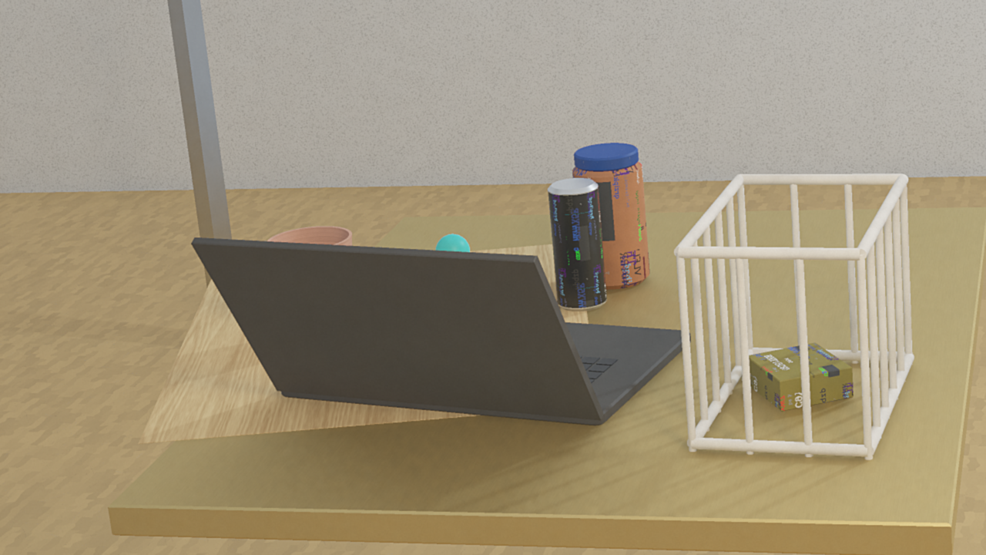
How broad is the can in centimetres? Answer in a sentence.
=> I'd say 5cm.
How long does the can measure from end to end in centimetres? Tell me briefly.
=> Somewhere around 14cm.
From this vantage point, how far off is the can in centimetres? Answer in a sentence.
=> The camera is 218cm from the can.
